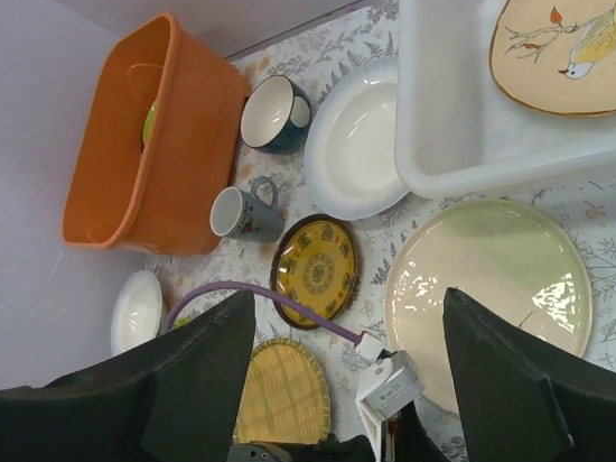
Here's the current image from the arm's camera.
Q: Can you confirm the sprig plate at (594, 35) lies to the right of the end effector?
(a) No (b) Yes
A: (b) Yes
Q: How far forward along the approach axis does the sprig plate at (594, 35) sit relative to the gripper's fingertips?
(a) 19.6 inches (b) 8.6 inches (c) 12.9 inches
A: (c) 12.9 inches
